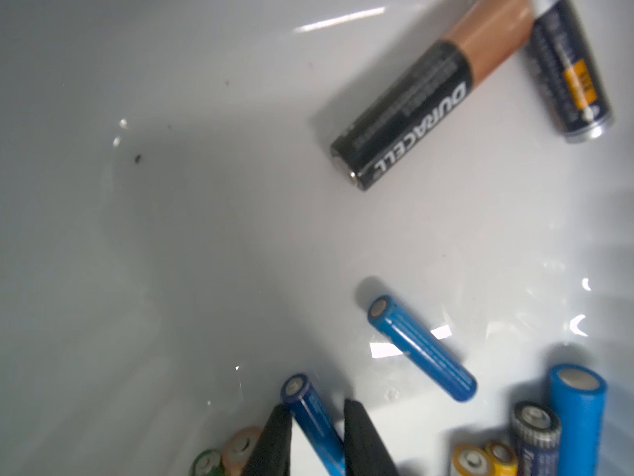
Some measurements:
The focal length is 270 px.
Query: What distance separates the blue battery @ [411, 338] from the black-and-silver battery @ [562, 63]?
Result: The actual distance between the blue battery @ [411, 338] and the black-and-silver battery @ [562, 63] is close to 7.5 cm.
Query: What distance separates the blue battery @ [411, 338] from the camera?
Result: The z-distance from the camera to the blue battery @ [411, 338] is 8.3 cm.
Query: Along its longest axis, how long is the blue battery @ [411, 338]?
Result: The length of the blue battery @ [411, 338] is about 4.6 cm.
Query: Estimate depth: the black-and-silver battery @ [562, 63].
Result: The black-and-silver battery @ [562, 63] lies at roughly 6.2 cm from the camera.
